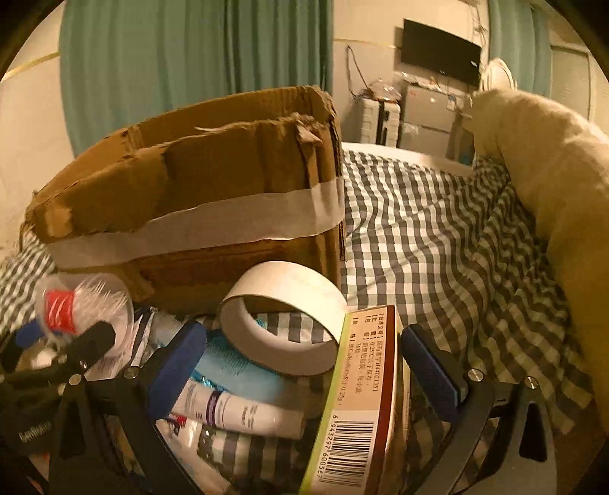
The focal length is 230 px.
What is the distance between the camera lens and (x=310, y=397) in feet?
0.477

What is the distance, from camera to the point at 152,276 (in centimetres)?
14.3

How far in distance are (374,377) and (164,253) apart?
0.444 feet

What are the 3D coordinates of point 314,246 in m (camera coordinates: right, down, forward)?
(0.006, -0.005, 0.140)

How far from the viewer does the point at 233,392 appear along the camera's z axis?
0.143 m

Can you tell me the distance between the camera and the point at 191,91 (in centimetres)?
120.2

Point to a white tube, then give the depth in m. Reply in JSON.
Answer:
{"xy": [236, 411], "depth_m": 0.121}

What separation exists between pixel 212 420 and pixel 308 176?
0.159 m

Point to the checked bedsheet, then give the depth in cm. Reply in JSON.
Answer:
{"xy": [438, 236], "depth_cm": 24.0}

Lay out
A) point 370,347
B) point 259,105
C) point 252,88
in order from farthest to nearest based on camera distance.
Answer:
point 252,88
point 259,105
point 370,347

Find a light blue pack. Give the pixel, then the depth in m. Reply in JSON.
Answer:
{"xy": [236, 365], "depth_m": 0.158}

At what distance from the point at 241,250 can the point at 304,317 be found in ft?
0.278

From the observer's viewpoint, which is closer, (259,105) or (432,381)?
(432,381)

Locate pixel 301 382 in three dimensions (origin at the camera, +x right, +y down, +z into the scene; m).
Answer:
(-0.002, 0.092, 0.154)

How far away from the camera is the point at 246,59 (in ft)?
4.868

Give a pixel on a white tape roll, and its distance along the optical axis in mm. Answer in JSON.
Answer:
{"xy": [286, 316], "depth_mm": 190}

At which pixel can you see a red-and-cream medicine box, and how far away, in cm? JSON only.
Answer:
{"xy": [358, 404], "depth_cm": 8.2}

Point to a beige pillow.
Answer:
[552, 171]

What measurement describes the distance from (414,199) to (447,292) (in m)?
0.147

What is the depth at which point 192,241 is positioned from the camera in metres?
0.125

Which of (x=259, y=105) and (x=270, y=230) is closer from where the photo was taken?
(x=270, y=230)

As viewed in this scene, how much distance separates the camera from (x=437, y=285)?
0.679ft

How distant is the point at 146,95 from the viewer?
817 millimetres
